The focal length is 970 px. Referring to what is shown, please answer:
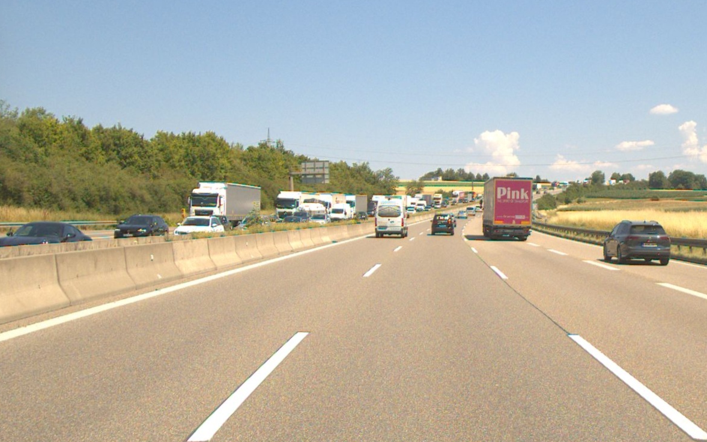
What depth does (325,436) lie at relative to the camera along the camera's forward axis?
22.1 ft

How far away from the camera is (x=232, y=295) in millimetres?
18336

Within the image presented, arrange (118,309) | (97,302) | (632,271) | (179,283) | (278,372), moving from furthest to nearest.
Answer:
(632,271) → (179,283) → (97,302) → (118,309) → (278,372)

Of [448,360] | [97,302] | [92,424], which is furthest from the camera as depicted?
[97,302]

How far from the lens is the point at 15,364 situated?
33.2 ft

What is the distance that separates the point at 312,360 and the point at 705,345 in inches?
194

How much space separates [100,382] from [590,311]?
356 inches

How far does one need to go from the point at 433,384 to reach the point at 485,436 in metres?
2.15

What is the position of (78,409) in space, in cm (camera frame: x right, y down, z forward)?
(-211, 139, 773)

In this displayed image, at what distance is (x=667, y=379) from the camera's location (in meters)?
9.09

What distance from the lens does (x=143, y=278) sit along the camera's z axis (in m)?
20.1

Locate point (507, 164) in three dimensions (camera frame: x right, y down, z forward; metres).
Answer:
(9.83, -3.42, 61.47)

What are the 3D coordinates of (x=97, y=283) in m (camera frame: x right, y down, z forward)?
(-4.47, 1.04, 17.49)

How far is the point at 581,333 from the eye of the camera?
1263 centimetres

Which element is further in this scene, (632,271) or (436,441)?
(632,271)

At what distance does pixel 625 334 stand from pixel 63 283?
29.5 feet

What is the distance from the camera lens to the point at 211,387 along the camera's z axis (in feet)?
29.0

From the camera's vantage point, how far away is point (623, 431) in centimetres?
683

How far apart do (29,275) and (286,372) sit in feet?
22.3

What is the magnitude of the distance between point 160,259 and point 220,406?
14.4 meters

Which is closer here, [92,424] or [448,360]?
[92,424]

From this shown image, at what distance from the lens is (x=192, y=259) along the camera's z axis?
24.7m
